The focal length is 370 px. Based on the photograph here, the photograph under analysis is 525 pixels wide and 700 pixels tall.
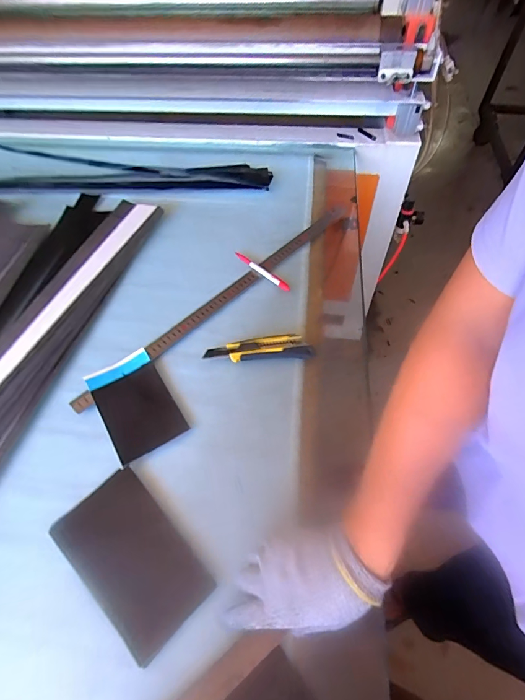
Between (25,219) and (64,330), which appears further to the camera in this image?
(25,219)

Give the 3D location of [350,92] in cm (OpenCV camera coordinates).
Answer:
(20.2, -59.0, 85.4)

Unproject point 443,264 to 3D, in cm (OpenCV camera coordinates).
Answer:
(90.1, -42.4, 185.2)

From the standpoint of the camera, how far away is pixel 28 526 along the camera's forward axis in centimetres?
44.9

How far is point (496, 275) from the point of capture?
257mm

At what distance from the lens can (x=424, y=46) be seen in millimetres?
808

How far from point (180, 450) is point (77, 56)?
1.001 metres

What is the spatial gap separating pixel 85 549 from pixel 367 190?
103.4cm

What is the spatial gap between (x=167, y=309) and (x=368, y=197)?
72.0 cm

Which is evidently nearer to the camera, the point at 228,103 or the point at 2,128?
the point at 228,103

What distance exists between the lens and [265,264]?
2.283 feet

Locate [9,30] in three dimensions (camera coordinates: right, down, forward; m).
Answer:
(-0.665, -0.840, 0.978)

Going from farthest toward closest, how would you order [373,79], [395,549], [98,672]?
1. [373,79]
2. [98,672]
3. [395,549]

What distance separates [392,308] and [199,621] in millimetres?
1503

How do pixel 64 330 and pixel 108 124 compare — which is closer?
pixel 64 330

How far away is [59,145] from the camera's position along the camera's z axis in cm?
102.8

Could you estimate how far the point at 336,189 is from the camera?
3.309ft

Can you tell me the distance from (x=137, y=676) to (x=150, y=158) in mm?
1072

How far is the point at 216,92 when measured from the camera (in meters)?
0.899

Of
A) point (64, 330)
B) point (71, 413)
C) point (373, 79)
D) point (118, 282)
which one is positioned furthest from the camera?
point (373, 79)

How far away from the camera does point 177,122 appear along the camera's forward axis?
102.6 cm

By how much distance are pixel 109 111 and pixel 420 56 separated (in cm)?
78.3

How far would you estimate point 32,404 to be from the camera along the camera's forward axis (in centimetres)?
53.5
